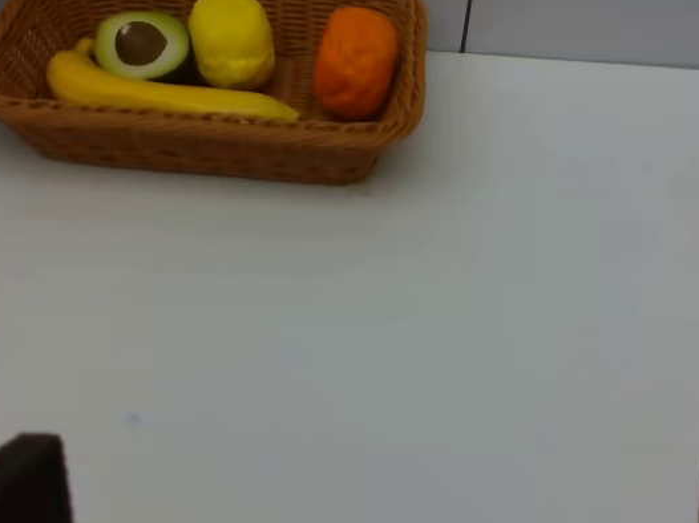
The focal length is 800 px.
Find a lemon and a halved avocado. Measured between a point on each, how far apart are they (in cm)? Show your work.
Lemon: pixel (227, 23), depth ~ 55.1 cm
Halved avocado: pixel (142, 44), depth ~ 55.8 cm
Gap in the image plane ~ 6.1 cm
Depth gap = 55.8 - 55.1 = 0.7 cm
Total distance = sqrt(gap in the image plane**2 + depth gap**2) = sqrt(6.1**2 + 0.7**2) = 6.1 cm
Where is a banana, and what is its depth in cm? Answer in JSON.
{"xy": [77, 80], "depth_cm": 54.2}
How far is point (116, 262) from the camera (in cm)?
50.2
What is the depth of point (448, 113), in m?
0.62
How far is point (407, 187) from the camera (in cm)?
56.2
